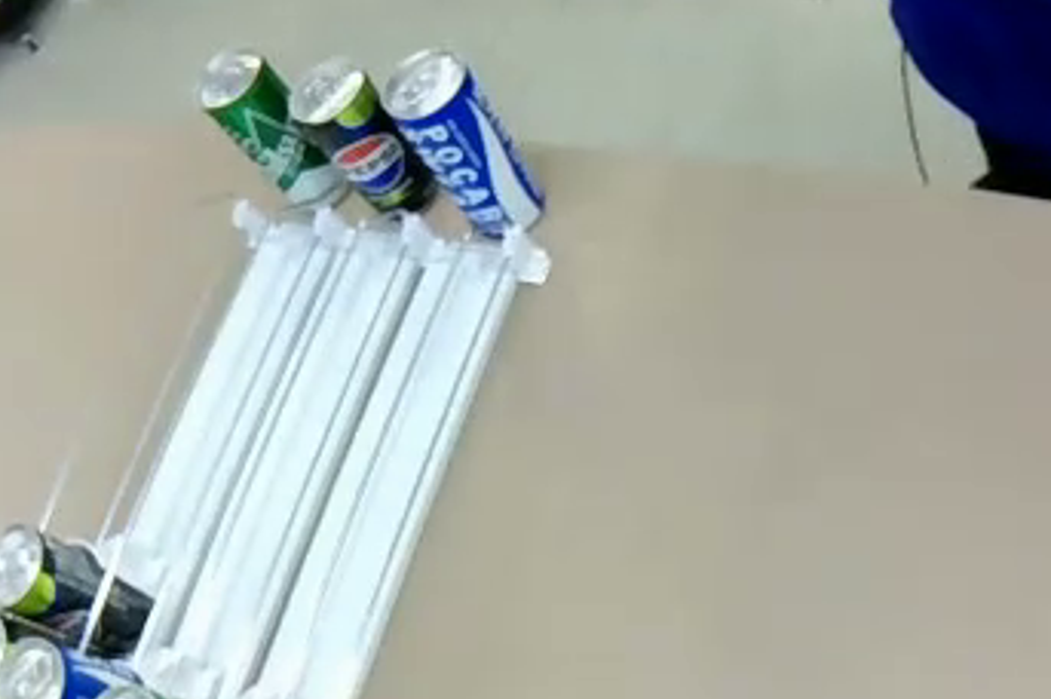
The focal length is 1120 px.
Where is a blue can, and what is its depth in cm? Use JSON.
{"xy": [436, 102], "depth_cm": 59.1}
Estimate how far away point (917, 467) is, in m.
0.565
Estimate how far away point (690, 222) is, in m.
0.662
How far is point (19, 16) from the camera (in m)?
2.715
